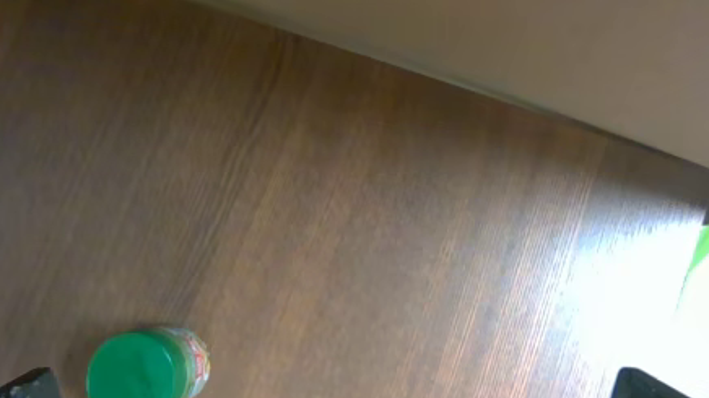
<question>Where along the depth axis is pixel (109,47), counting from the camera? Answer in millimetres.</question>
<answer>Close to 502 mm.</answer>
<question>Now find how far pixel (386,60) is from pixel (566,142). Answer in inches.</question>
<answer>I get 7 in.</answer>
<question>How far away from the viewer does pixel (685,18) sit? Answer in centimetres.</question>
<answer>Approximately 30 cm.</answer>
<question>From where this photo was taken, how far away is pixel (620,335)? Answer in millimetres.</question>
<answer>440 mm from the camera.</answer>
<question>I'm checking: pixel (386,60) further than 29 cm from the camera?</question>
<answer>yes</answer>
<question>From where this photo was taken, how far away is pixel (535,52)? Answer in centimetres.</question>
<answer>It's about 39 cm away.</answer>
